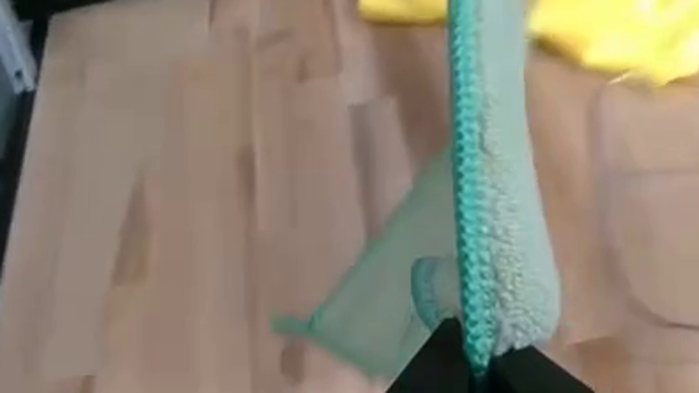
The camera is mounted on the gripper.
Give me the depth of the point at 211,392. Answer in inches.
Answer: 17 in.
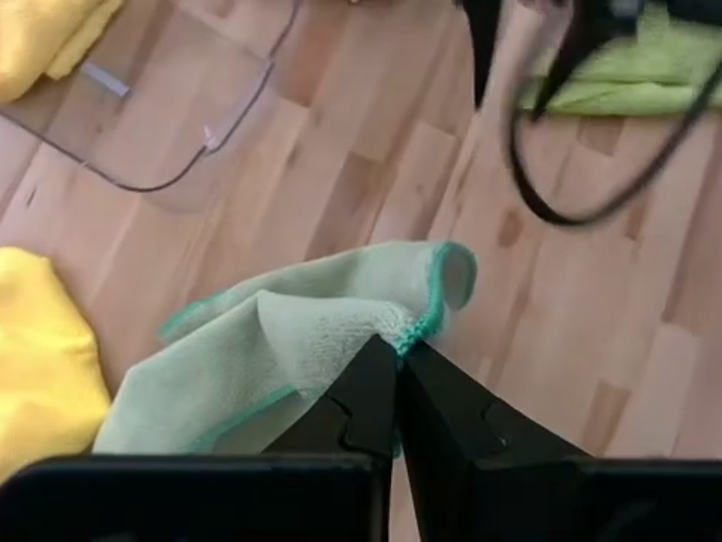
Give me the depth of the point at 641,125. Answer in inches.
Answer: 18 in.
